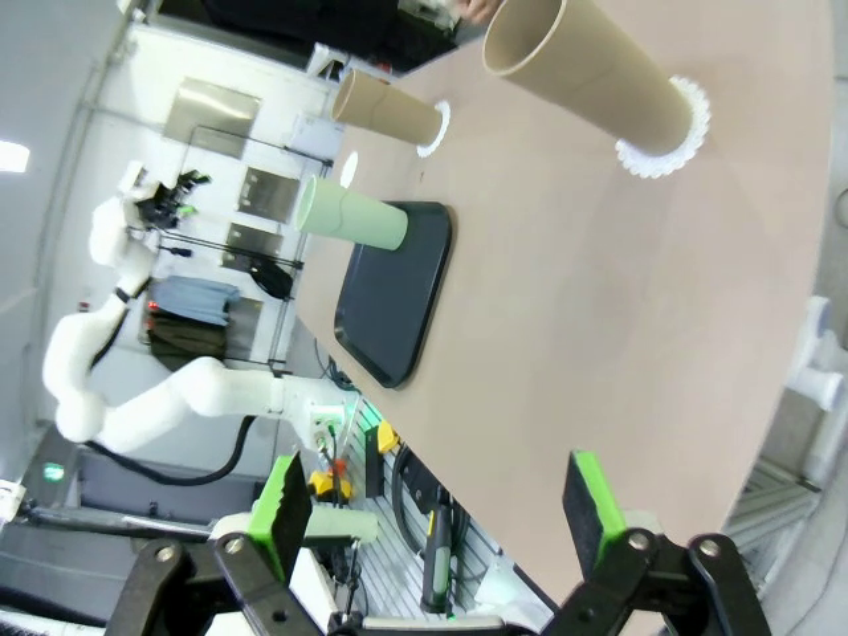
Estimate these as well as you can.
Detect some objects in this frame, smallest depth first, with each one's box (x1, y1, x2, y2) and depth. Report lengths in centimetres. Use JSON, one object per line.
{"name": "brown cardboard tube", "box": [484, 0, 692, 155], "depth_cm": 24.7}
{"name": "white paper doily", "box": [615, 76, 712, 179], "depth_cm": 35.9}
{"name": "light green cup", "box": [295, 176, 408, 250], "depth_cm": 64.2}
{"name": "brown cardboard tube", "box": [333, 70, 441, 146], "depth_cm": 65.4}
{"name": "black tray", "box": [334, 201, 452, 388], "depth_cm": 73.0}
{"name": "white paper doily", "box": [339, 151, 359, 188], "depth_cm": 107.0}
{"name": "dark green cloth", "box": [148, 311, 227, 371], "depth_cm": 390.7}
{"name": "blue cloth", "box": [151, 276, 240, 326], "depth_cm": 402.7}
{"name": "black bag", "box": [250, 258, 294, 301], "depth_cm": 420.0}

